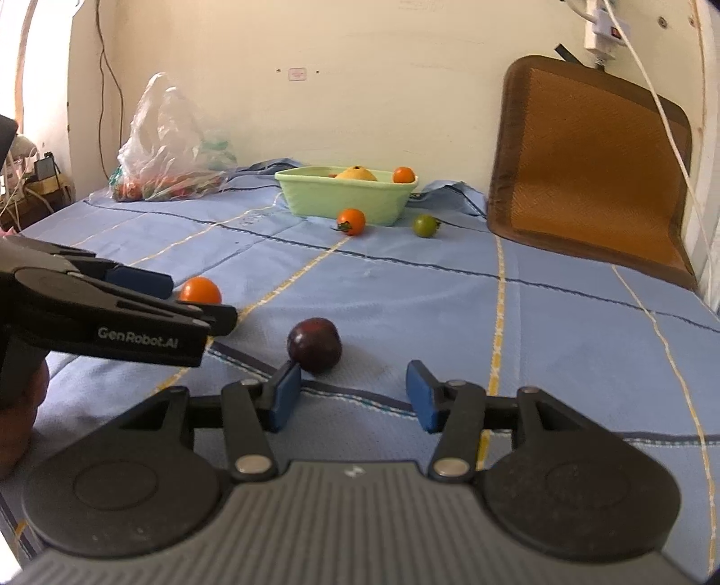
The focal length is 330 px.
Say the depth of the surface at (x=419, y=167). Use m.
0.509 metres
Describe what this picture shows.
A black gripper faces a small dark round fruit on a table covered in blue cloth, with another gripper at the left and a light green container, small orange and green fruits and a plastic bag further back.
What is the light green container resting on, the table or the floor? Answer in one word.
Table
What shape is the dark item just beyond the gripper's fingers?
Round, like a ball
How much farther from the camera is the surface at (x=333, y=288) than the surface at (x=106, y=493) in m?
0.204 metres
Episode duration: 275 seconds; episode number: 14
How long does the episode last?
The episode lasts 275 seconds.
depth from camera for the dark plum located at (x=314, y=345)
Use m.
0.161 metres
